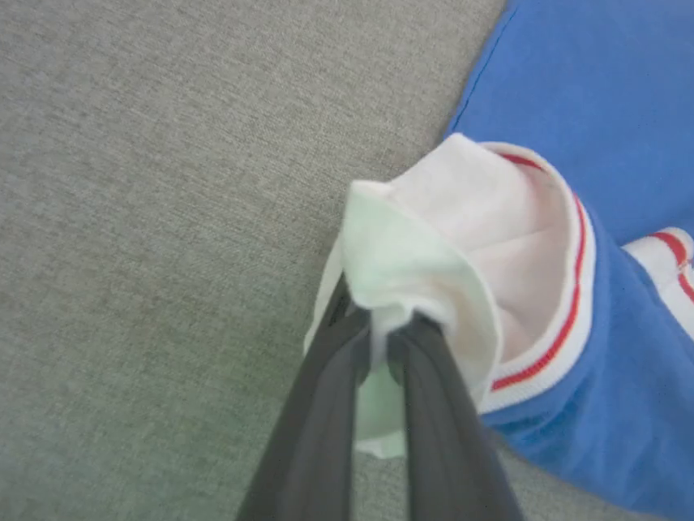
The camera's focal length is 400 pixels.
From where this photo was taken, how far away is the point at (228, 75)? approximately 13.2 cm
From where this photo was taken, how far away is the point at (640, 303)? approximately 12.8 cm
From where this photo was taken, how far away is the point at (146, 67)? approximately 12.6 cm
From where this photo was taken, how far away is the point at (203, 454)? approximately 11.5 cm
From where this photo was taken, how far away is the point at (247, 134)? approximately 13.0 cm
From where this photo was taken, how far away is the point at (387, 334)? approximately 7.9 cm
